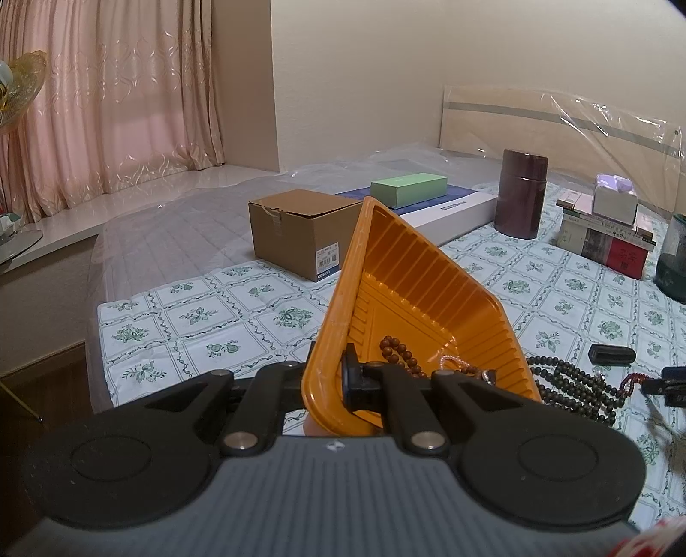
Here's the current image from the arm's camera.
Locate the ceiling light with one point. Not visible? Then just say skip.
skip
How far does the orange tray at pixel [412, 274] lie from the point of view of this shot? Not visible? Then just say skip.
Seen from the camera, the orange tray at pixel [412, 274] lies at a depth of 33.9 cm.
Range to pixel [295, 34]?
Pixel [295, 34] sits 108.8 cm from the camera.
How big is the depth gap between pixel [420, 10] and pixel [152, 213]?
The depth of pixel [420, 10] minus the depth of pixel [152, 213] comes out to 52.6 cm.
